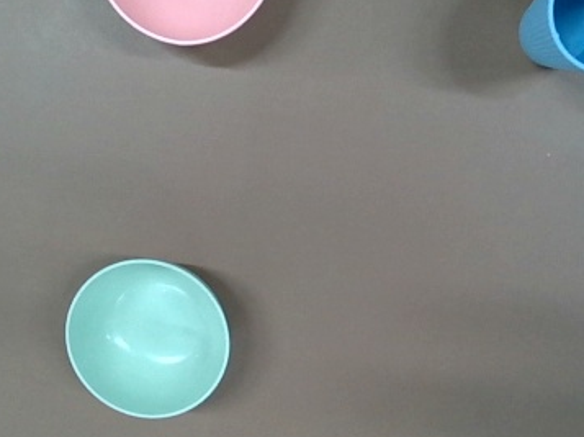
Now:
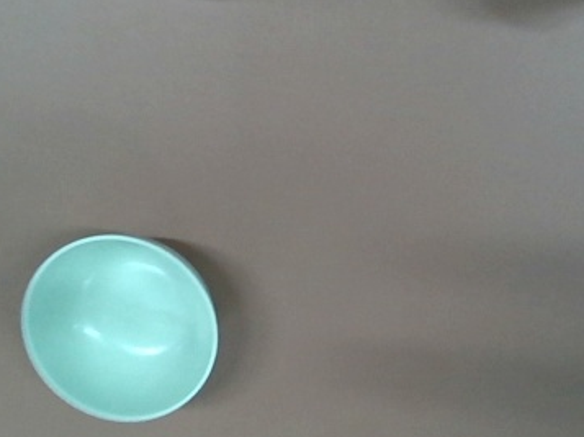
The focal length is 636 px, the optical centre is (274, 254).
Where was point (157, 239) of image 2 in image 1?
[182, 265]
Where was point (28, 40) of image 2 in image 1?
[79, 99]
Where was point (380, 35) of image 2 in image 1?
[366, 100]
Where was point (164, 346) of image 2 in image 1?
[182, 355]
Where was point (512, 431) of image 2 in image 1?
[480, 433]
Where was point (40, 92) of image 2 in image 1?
[86, 141]
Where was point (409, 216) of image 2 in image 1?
[390, 248]
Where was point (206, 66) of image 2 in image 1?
[224, 122]
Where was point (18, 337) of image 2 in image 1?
[57, 347]
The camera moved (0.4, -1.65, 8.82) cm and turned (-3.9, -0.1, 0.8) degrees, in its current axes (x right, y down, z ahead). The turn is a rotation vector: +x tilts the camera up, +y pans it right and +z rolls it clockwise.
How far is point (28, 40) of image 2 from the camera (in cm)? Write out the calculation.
Match in image 1: (79, 99)
Lens distortion: small
With the camera's turn undone = (79, 99) rotated by (3.9, 0.1, -0.8) degrees = (74, 55)
Parallax in x = 74 − 28 = 46 px
Pixels from centre = 74 − 274 = -200 px
Depth = (focal length × move right − pixels from centre × move ahead) / parallax = (636 × 0.4 − (-200) × 8.82) / 46 = (254.4 − (-1764)) / 46 = 2018.4 / 46 = 43.9 cm
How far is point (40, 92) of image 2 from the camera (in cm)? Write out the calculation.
Match in image 1: (86, 141)
Lens distortion: small
With the camera's turn undone = (86, 141) rotated by (3.9, 0.1, -0.8) degrees = (83, 98)
Parallax in x = 83 − 40 = 43 px
Pixels from centre = 83 − 274 = -191 px
Depth = (focal length × move right − pixels from centre × move ahead) / parallax = (636 × 0.4 − (-191) × 8.82) / 43 = (254.4 − (-1684.62)) / 43 = 1939.02 / 43 = 45.1 cm
